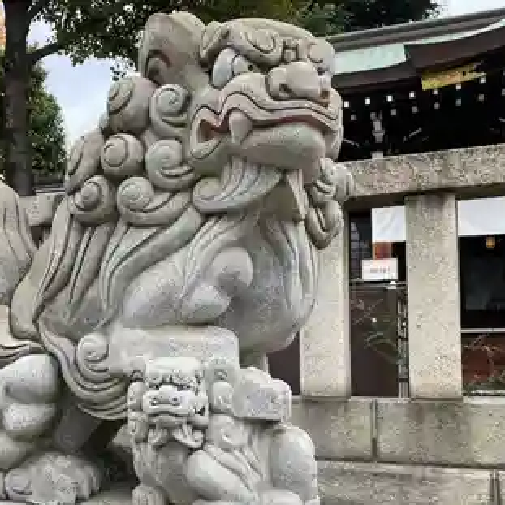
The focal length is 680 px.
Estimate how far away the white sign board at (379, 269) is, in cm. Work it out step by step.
Edge pixels: (361, 270), (398, 269)
Physical span ≈ 34.4 cm
Apparent span = √((398 - 361)² + (270 - 269)²) = 37 px
Depth = focal length × physical span / apparent span = 680 × 34.4 / 37 = 632.2 cm
